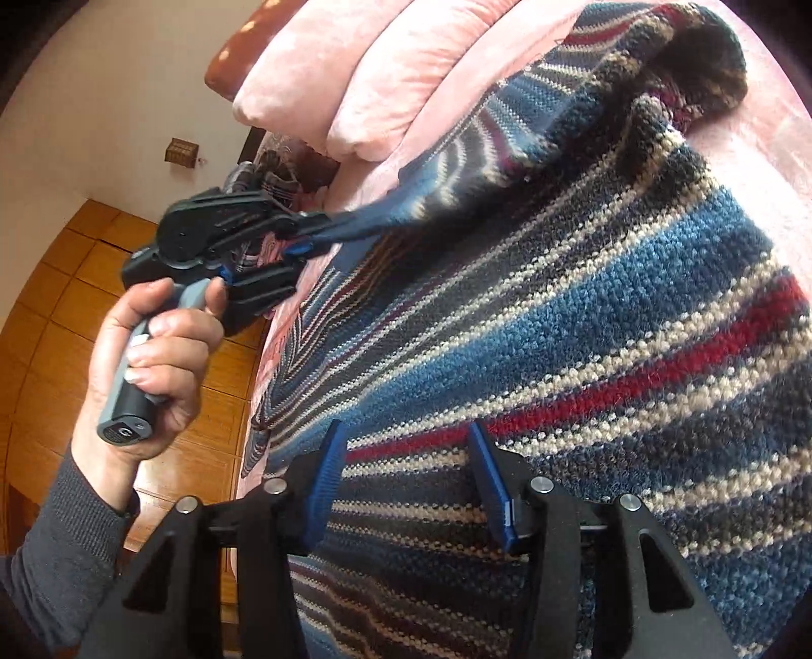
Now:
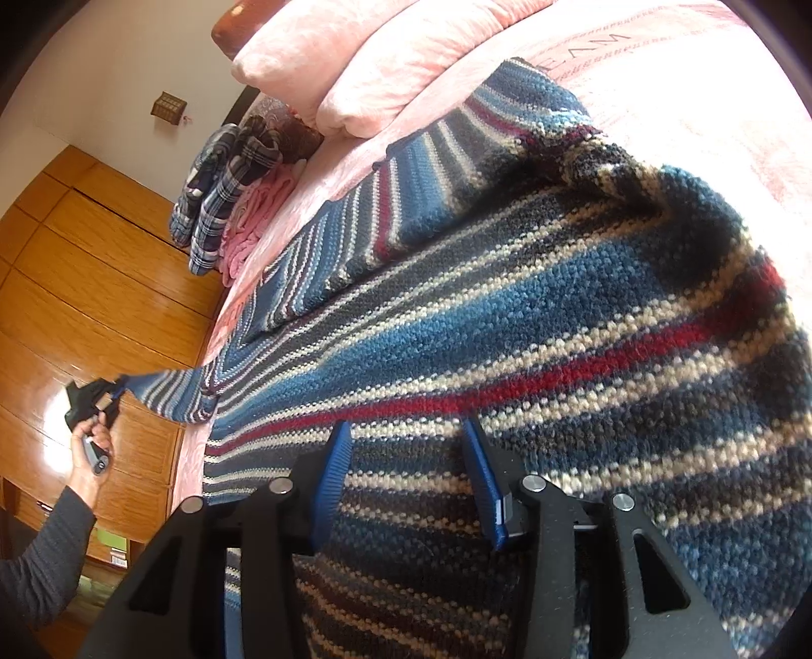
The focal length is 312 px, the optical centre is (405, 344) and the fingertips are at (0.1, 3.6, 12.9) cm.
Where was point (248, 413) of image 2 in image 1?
[299, 448]
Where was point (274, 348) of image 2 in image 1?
[318, 384]
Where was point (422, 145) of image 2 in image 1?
[432, 165]
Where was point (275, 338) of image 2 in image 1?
[317, 374]
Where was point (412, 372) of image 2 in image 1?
[438, 406]
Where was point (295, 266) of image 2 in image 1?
[329, 301]
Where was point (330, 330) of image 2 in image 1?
[367, 367]
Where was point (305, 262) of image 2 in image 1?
[338, 297]
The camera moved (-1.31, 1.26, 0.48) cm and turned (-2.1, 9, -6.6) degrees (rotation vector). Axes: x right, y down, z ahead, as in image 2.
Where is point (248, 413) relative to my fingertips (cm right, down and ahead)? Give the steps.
In image 1: (299, 448)
Lens distortion: too large to triangulate
Depth ≈ 28.2 cm
Right of the camera ≈ -15.9 cm
Down from the camera ≈ 7.0 cm
Offset = (right, down, depth) − fingertips = (-15.9, 7.0, 28.2) − (0.1, 3.6, 12.9) = (-16.0, 3.4, 15.3) cm
Is that point where the fingertips would close? no
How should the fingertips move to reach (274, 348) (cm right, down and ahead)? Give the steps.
In image 1: (318, 384)
Lens distortion: too large to triangulate
Depth ≈ 29.2 cm
Right of the camera ≈ -13.1 cm
Down from the camera ≈ 0.3 cm
Offset = (right, down, depth) − fingertips = (-13.1, 0.3, 29.2) − (0.1, 3.6, 12.9) = (-13.2, -3.3, 16.3) cm
Is that point where the fingertips would close? no
